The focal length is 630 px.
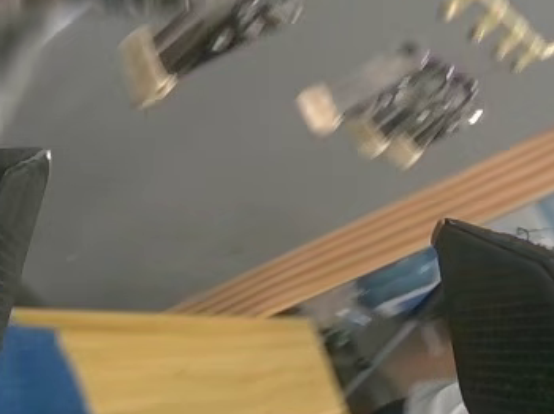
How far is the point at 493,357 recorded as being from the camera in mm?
93

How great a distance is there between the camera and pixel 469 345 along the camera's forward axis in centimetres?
9.9

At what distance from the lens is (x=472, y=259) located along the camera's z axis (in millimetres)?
102

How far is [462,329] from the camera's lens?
102mm

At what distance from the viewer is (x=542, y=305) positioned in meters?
0.084

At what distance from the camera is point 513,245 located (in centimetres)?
9.4

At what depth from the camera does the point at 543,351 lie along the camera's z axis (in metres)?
0.082

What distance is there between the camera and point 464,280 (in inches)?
4.07

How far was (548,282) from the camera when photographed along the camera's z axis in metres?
0.084
